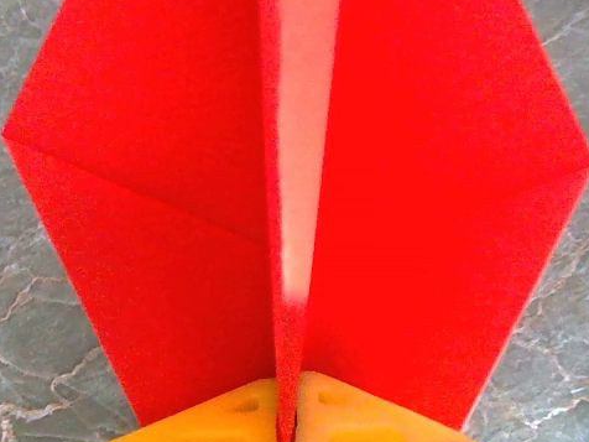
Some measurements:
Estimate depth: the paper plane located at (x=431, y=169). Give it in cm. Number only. 9.4
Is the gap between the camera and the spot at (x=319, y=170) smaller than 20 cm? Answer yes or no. Yes.
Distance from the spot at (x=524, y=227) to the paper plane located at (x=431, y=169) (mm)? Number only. 23
